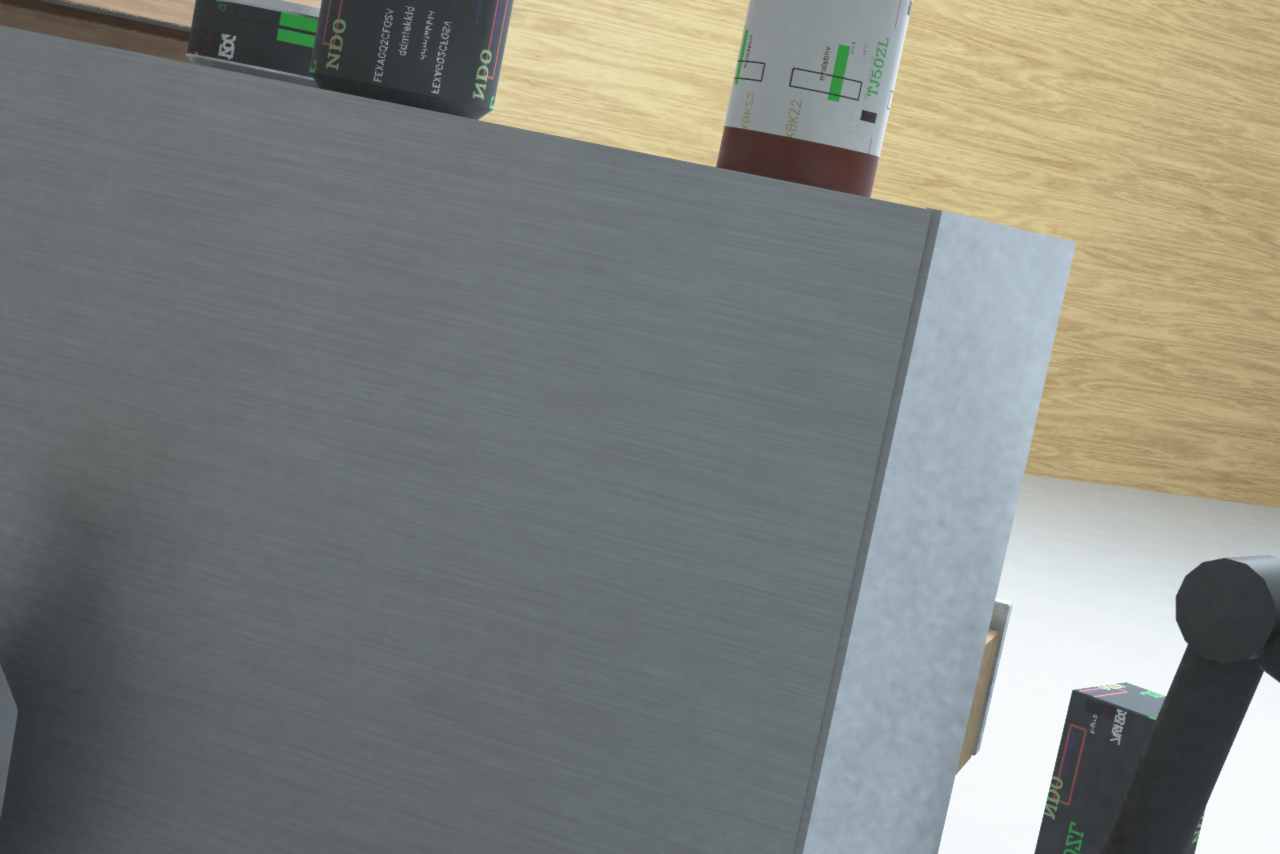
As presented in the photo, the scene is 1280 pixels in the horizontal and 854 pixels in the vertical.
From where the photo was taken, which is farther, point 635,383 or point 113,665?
point 113,665

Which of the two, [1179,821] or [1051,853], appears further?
[1051,853]

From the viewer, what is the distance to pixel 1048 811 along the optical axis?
1.279m

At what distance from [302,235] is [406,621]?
0.464ft

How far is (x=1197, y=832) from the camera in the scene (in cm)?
128.6

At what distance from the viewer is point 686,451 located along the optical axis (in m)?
0.670

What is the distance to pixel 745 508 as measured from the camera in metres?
0.664

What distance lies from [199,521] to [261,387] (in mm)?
56

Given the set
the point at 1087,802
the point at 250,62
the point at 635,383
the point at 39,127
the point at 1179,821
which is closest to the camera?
the point at 635,383

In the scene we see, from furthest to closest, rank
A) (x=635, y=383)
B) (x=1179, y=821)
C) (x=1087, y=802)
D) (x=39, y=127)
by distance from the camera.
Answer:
1. (x=1087, y=802)
2. (x=1179, y=821)
3. (x=39, y=127)
4. (x=635, y=383)

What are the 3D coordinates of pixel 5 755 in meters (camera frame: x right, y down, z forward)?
(-0.226, 0.117, 0.717)

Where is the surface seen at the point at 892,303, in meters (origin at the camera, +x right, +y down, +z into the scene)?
(0.081, -0.039, 0.644)

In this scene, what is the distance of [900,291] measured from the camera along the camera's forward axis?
0.643 m

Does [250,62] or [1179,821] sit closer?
[250,62]

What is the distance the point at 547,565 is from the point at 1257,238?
391.6 centimetres

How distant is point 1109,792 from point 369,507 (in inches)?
27.34

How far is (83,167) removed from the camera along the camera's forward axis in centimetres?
74.3

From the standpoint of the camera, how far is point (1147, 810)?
1.098 metres

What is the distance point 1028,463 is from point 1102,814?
9.781 feet

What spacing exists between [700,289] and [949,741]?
0.346 meters

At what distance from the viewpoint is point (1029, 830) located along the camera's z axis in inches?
65.10

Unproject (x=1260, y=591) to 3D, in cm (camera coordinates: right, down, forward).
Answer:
(32.4, 8.6, 105.2)

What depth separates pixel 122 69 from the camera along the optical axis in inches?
28.93
